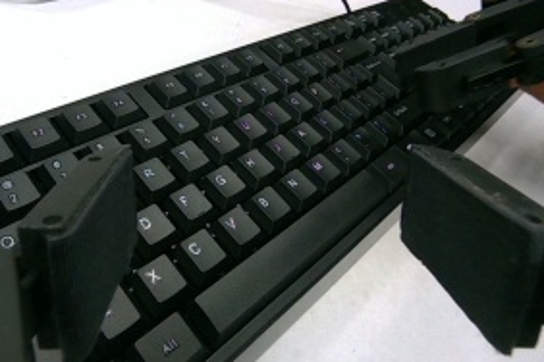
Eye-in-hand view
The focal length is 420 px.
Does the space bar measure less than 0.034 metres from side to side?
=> Yes
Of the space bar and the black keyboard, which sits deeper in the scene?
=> It would be the black keyboard.
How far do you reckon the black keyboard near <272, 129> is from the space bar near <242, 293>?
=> 0.09 metres or so.
